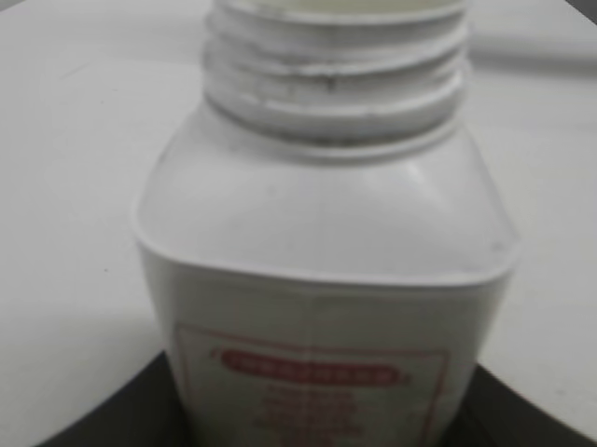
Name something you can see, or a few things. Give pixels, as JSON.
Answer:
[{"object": "bottle", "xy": [326, 232]}]

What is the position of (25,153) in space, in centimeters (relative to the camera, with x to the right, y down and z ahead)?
(-14.3, -3.0, 23.9)

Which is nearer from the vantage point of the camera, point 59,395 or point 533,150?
point 59,395

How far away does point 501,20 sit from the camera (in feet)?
1.415

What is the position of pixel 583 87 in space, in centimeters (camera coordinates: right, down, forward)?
(20.6, -9.0, 33.7)

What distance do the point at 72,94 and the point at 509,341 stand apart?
0.274 meters

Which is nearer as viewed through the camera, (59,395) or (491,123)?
(59,395)

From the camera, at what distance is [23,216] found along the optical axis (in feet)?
0.675

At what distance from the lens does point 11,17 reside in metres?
0.350

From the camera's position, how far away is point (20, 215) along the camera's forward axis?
206mm

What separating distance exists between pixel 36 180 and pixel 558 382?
238 millimetres

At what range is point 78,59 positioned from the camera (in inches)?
12.49

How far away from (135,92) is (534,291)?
253 mm

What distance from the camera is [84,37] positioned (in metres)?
0.342

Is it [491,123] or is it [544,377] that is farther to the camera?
[491,123]

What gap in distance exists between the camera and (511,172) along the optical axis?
0.821 feet

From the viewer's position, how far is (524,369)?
16.2cm

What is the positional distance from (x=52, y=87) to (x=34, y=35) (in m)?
0.077
